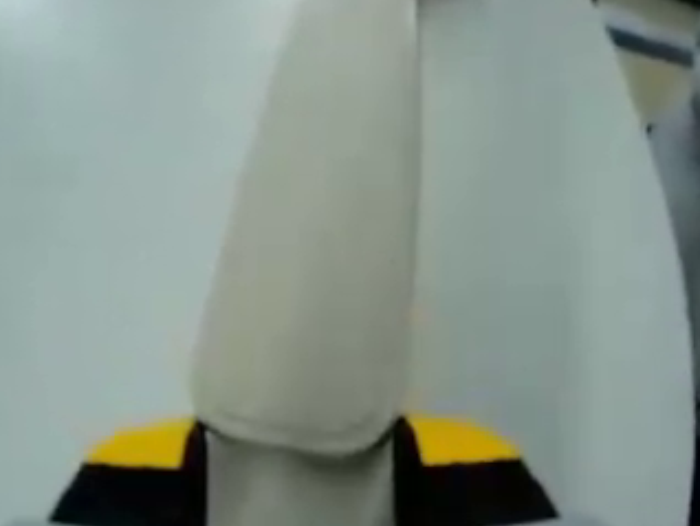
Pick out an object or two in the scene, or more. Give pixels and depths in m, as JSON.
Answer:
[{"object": "broad white desk", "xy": [29, 269], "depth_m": 0.156}, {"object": "cutlery case", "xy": [324, 203], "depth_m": 0.139}]

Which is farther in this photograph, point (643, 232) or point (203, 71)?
point (203, 71)

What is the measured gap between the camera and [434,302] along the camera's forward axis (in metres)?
0.15

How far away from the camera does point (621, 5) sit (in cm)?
160.3

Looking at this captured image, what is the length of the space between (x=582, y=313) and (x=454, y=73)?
0.424 ft

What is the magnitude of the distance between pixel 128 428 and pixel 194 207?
87 millimetres

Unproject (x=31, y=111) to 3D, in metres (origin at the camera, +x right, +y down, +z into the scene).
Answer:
(-0.174, -0.081, 0.199)

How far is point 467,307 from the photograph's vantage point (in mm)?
154

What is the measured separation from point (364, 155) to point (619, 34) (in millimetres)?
399

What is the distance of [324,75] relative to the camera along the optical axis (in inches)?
6.91

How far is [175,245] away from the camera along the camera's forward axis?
0.16 meters

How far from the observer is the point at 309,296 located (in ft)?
0.40

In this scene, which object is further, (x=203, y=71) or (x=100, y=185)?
(x=203, y=71)

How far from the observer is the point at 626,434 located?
0.13 metres

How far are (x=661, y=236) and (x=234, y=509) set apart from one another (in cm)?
19.4

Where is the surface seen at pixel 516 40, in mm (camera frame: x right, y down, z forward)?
(97, -122, 226)

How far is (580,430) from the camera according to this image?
133mm

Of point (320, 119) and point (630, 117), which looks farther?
point (630, 117)
